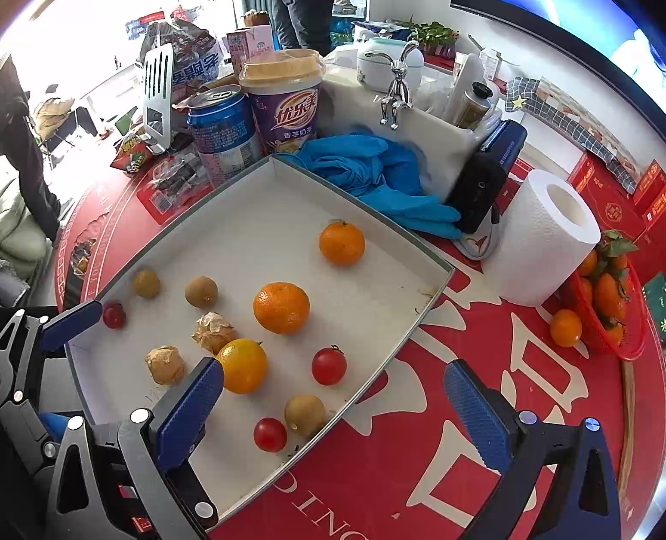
Camera distance of the spot at <485, 358> (centimetres)?
17.8
I'd like to know the distance between the spot at <511, 296> and the spot at <250, 80>. I need it in centimetres.
30.2
distance from camera to the spot at <512, 330> (centimetres)?
18.9
From the spot at <485, 358>, how far is the spot at <512, 330> (centimetres)?
4.2
what's the real distance the spot at <450, 97> to the spot at <298, 348>
I need it in centimetres.
23.3
Can you tell me which is farther away, the spot at <511, 296> or the spot at <450, 97>?
spot at <511, 296>
